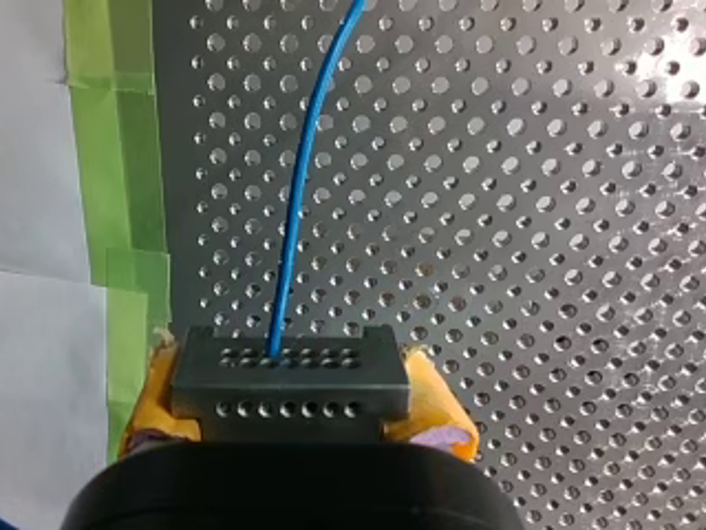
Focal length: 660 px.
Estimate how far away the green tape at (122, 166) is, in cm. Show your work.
Actual size ≈ 4.9 cm
Edge pixels: (86, 230), (163, 225)
Size in the image = √((163 - 86)² + (230 - 225)²) = 77 px
Depth = focal length × actual size / size in the image = 660 × 4.9 / 77 = 42.0 cm
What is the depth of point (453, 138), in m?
0.355
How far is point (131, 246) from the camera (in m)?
0.405
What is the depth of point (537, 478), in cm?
41.4
